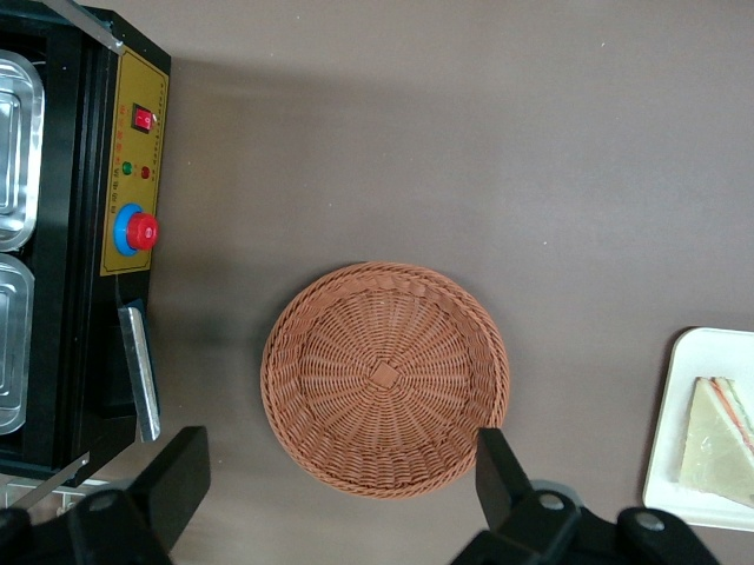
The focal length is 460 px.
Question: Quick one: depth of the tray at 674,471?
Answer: 59.2 centimetres.

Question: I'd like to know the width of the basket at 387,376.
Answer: 28.9 centimetres.

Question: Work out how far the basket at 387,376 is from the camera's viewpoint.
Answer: 57.5 centimetres.

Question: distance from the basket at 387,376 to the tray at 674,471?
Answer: 39.7 centimetres.

